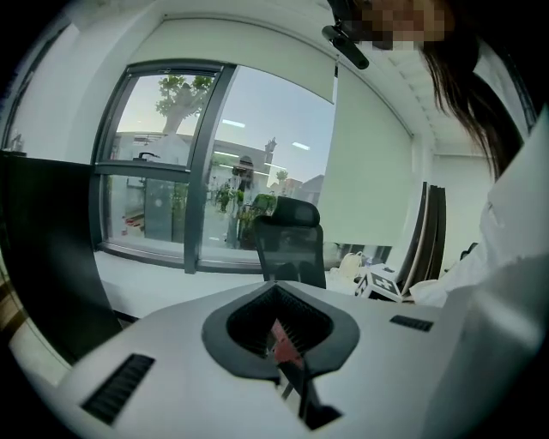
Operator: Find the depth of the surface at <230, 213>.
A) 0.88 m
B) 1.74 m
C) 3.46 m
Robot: A
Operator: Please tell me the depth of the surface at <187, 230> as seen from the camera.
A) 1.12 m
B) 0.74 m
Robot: B
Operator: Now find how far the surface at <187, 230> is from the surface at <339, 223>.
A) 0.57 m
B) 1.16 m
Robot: B
